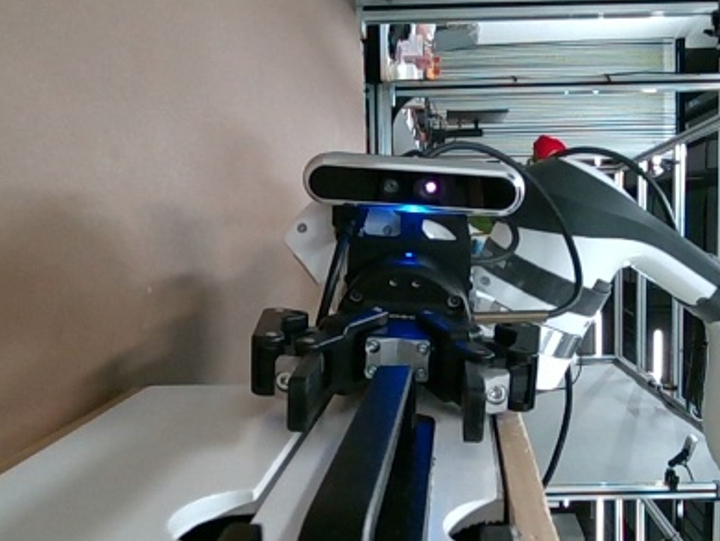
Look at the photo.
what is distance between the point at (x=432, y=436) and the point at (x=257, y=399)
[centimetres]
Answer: I get 11.9 centimetres.
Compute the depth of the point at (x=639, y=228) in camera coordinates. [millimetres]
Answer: Roughly 486 millimetres.
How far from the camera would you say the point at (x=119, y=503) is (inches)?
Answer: Close to 9.6 inches.
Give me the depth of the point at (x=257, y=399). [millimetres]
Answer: I'd estimate 362 millimetres.
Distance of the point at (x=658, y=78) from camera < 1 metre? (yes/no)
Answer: No
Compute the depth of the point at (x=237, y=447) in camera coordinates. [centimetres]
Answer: About 29.0 centimetres.
